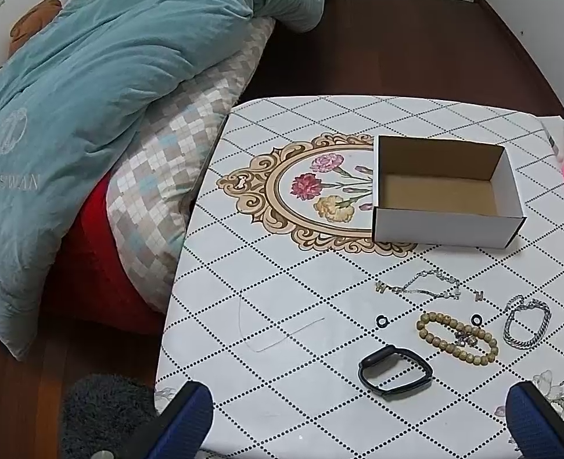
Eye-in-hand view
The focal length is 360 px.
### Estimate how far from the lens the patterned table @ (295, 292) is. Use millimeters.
413 mm

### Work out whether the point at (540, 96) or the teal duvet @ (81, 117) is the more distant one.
the point at (540, 96)

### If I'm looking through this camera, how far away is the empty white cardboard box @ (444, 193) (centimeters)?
45.0 cm

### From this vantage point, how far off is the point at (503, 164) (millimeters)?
402 mm

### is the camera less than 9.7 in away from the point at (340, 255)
no

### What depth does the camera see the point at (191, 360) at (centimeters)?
39.0 cm

